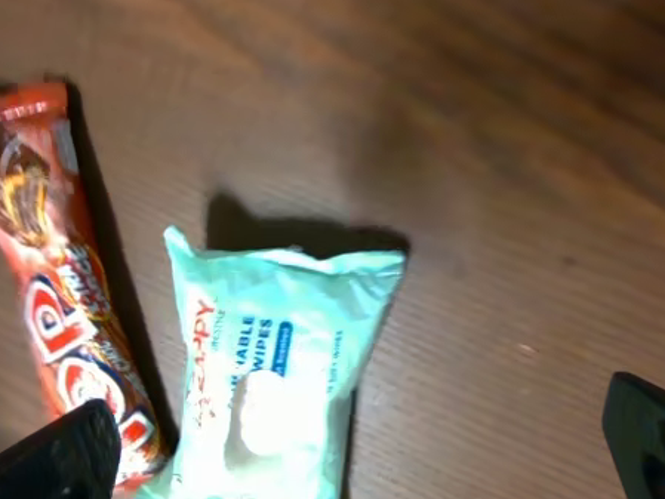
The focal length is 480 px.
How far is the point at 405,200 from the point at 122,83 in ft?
0.38

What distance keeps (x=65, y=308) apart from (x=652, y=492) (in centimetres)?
18.8

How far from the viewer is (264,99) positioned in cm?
17.5

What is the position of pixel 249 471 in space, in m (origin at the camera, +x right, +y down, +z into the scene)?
(-0.030, 0.080, 0.172)

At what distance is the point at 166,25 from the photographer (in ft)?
0.57

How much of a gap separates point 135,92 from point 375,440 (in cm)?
16.6

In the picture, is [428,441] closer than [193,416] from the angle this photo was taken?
No

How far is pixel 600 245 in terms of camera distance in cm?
16.5

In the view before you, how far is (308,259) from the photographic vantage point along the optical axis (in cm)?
16.7

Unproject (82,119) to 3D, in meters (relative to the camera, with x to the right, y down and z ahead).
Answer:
(-0.097, -0.051, 0.188)

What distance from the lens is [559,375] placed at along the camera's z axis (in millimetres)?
177

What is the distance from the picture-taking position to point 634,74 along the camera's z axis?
152mm

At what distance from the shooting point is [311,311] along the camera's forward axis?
6.47 inches

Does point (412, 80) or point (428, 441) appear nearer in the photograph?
point (412, 80)

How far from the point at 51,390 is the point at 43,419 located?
0.04 meters

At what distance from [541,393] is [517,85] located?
113mm

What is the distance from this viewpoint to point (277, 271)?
0.542 ft

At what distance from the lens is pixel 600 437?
7.05 inches

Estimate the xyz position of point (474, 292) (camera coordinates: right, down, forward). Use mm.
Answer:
(53, 16, 176)

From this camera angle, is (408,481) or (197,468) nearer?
(197,468)

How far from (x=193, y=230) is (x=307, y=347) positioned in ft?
0.22
